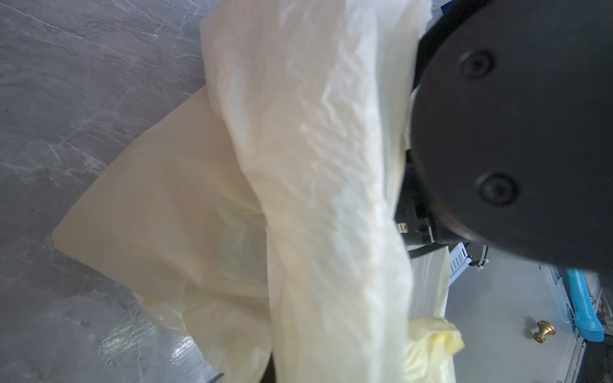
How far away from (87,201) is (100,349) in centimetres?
12.4

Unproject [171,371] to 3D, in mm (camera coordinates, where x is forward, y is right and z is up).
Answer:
(209, -124, -167)

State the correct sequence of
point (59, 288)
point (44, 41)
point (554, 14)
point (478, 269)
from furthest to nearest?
point (478, 269)
point (44, 41)
point (59, 288)
point (554, 14)

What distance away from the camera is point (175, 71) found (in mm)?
252

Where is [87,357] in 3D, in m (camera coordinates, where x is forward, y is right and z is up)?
(0.186, -0.183, -0.138)

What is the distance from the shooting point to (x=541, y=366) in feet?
1.619

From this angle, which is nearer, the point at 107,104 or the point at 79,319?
the point at 79,319

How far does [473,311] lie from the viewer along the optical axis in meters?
0.425

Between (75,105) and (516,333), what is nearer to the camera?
(75,105)

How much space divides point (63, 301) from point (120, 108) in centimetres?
17.3

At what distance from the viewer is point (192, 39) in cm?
26.6

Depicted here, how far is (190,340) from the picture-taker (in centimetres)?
22.0

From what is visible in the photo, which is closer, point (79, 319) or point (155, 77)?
point (79, 319)

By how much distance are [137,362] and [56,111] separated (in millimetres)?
232

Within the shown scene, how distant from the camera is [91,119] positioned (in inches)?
8.32

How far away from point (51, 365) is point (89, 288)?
0.058 m

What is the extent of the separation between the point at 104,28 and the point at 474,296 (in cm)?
69.9

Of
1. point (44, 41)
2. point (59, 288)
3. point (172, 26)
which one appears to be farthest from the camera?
point (172, 26)

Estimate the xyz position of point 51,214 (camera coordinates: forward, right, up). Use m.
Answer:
(0.189, -0.219, -0.022)

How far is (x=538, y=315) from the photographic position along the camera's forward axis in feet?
1.738

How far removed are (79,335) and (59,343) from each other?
1.3cm

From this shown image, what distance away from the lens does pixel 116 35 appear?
23.1 centimetres

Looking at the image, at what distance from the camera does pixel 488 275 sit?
46.2cm
